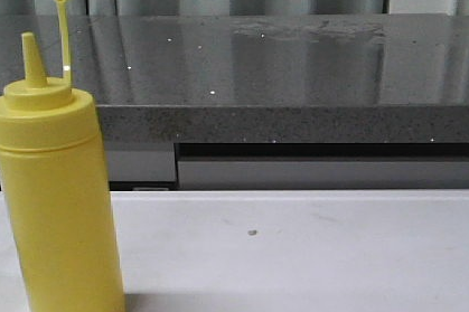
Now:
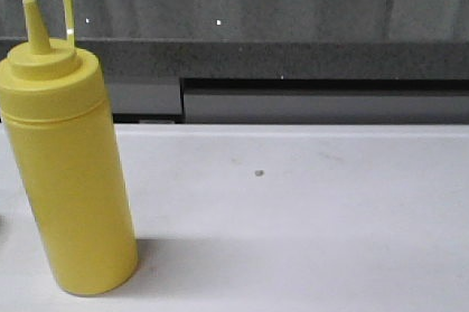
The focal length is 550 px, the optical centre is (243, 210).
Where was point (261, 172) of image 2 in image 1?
[254, 232]
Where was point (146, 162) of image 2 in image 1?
[138, 223]
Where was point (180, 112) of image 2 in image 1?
[174, 179]
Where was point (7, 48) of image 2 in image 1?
hidden
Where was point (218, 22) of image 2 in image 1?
[212, 92]
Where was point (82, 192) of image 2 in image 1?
[69, 229]
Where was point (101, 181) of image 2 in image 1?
[89, 218]
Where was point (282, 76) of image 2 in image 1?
[274, 140]
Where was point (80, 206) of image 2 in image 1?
[66, 244]
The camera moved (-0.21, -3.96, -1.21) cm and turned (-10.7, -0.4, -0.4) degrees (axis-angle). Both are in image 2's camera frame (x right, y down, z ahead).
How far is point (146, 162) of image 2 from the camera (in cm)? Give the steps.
In image 1: (138, 223)
Lens distortion: small
Corrected for the turn = (138, 223) rotated by (10.7, 0.4, 0.4) degrees = (141, 119)
Shift in y = 119 - 162 = -43 px
Pixels from centre = 119 - 210 = -91 px
Depth = (focal length * move down - pixels from centre * move ahead) / shift = (550 * (-3.96) - (-91) * (-1.21)) / (-43) = (-2178 - 110.11) / (-43) = -2288.11 / (-43) = 53.2 cm
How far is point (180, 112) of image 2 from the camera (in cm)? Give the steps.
In image 1: (174, 179)
Lens distortion: small
Corrected for the turn = (174, 179) rotated by (10.7, 0.4, 0.4) degrees = (177, 73)
Shift in y = 73 - 112 = -39 px
Pixels from centre = 73 - 210 = -137 px
Depth = (focal length * move down - pixels from centre * move ahead) / shift = (550 * (-3.96) - (-137) * (-1.21)) / (-39) = (-2178 - 165.77) / (-39) = -2343.77 / (-39) = 60.1 cm
